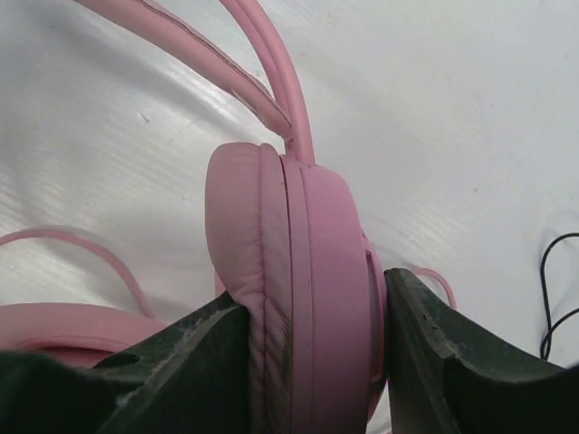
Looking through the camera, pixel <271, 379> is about 103 mm away.
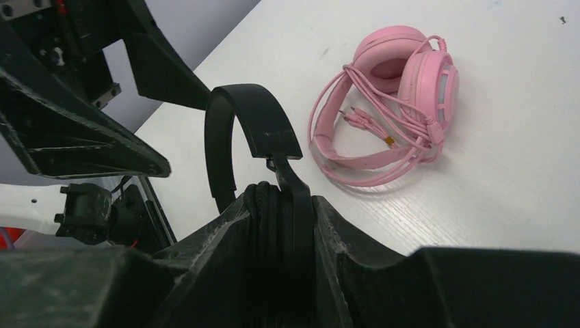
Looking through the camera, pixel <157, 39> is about 231 mm away.
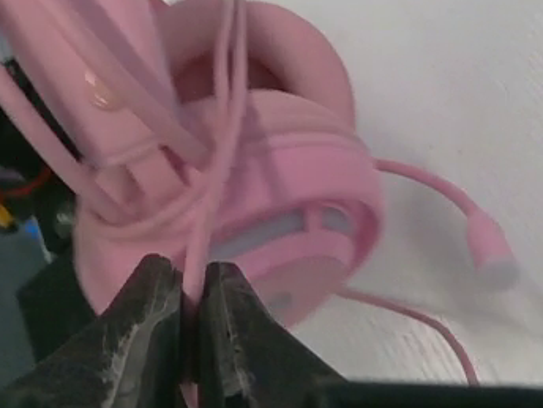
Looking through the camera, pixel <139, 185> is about 186 mm away.
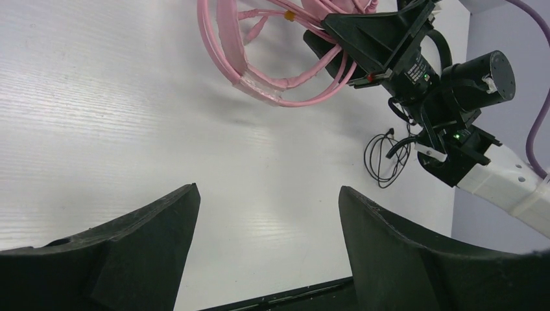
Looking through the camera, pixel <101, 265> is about 68 mm away.
